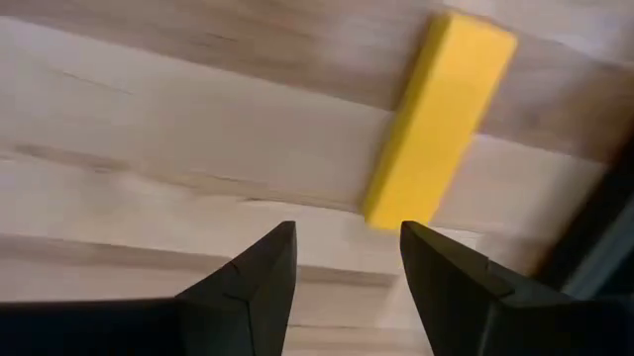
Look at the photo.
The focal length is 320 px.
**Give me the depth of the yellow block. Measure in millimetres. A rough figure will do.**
About 121 mm.

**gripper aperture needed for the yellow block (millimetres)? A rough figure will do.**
About 33 mm.

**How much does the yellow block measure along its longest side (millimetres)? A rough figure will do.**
About 92 mm.

